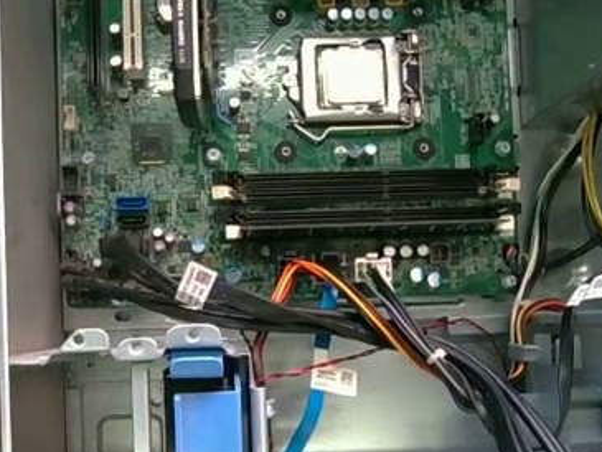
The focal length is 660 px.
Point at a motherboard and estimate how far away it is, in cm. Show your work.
Location: (284, 75)
Endpoints: (61, 102), (510, 102)
Size in the image = 510 - 61 = 449 px
True size ≈ 24.1 cm
Depth = focal length · true size / size in the image = 660 · 24.1 / 449 = 35.4 cm
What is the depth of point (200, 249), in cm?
33.9
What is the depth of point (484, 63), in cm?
35.4
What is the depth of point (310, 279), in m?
0.331
